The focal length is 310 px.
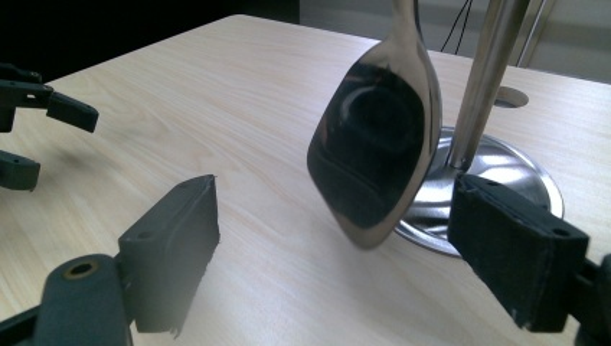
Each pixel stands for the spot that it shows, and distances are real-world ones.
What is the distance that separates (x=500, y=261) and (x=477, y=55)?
15.5 cm

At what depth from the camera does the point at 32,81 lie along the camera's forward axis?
0.911ft

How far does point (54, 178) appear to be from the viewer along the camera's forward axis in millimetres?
296

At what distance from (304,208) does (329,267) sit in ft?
0.180

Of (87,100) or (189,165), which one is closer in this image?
(189,165)

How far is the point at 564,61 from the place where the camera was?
3.589 ft

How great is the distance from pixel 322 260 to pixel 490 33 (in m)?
0.168

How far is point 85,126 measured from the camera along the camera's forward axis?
0.290 metres

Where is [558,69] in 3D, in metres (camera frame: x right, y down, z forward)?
(0.912, -0.370, 1.119)

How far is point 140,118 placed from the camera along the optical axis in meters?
0.370

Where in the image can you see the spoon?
[375, 144]

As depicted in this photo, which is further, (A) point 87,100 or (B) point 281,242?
(A) point 87,100

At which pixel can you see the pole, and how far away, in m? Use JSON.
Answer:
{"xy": [489, 71], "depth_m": 0.184}

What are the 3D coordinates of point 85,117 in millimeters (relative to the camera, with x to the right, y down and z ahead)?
(-201, -51, 285)

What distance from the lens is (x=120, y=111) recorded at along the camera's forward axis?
387mm

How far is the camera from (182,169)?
290 mm

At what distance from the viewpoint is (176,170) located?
0.951ft

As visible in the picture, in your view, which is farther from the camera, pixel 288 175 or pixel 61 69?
pixel 61 69
